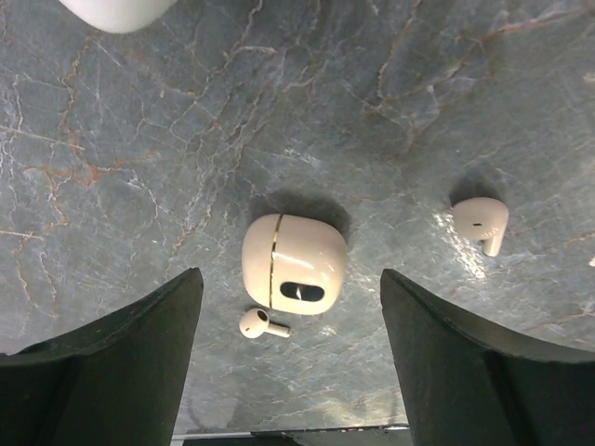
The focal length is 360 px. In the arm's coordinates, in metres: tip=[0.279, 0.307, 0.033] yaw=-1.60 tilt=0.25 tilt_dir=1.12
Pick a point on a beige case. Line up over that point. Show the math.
Beige case: at (294, 255)
Going straight down, the gripper lands at: (291, 274)
Error right in the image ≈ 0.002 m
Error up in the image ≈ 0.011 m
Image right, in the arm's axes = (cos(yaw), sin(yaw)) = (cos(-1.60), sin(-1.60)) = (-0.029, -1.000)
Image up, in the arm's axes = (-sin(yaw), cos(yaw)) = (1.000, -0.029)
Move = error right × image right + error up × image up = 0.002 × (-0.029, -1.000) + 0.011 × (1.000, -0.029) = (0.011, -0.002) m
Goal = tip + move = (0.279, 0.307) + (0.011, -0.002) = (0.290, 0.305) m
Length of the move = √(0.011² + (-0.002)²) = 0.011 m
Lined up before moving (within 0.02 m)? 0.011 < 0.02, so yes
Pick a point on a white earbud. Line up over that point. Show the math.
White earbud: at (480, 217)
Going straight down, the gripper lands at: (291, 274)
Error right in the image ≈ 0.065 m
Error up in the image ≈ 0.033 m
Image right, in the arm's axes = (cos(yaw), sin(yaw)) = (cos(-1.60), sin(-1.60)) = (-0.029, -1.000)
Image up, in the arm's axes = (-sin(yaw), cos(yaw)) = (1.000, -0.029)
Move = error right × image right + error up × image up = 0.065 × (-0.029, -1.000) + 0.033 × (1.000, -0.029) = (0.031, -0.066) m
Goal = tip + move = (0.279, 0.307) + (0.031, -0.066) = (0.310, 0.241) m
Length of the move = √(0.031² + (-0.066)²) = 0.073 m
Lined up before moving (within 0.02 m)? 0.073 ≥ 0.02, so no
